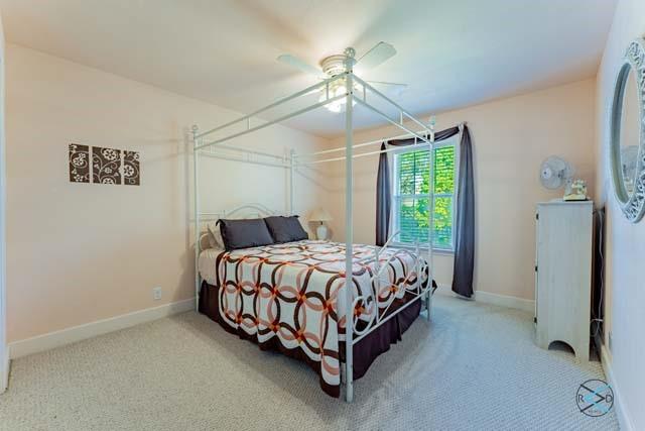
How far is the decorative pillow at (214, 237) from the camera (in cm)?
310.2
